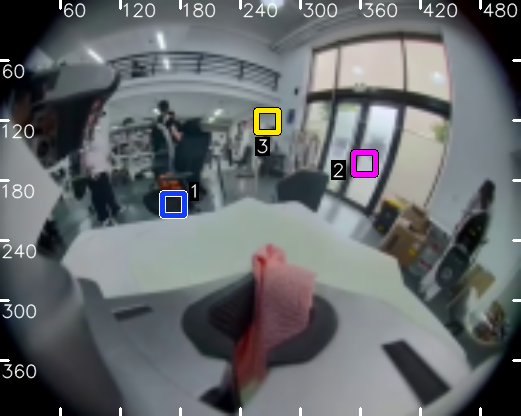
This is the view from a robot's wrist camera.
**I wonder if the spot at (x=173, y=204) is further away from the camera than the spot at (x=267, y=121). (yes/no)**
no

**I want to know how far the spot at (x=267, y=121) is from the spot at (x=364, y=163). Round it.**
about 12 feet

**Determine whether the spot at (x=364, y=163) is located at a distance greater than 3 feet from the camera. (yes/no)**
yes

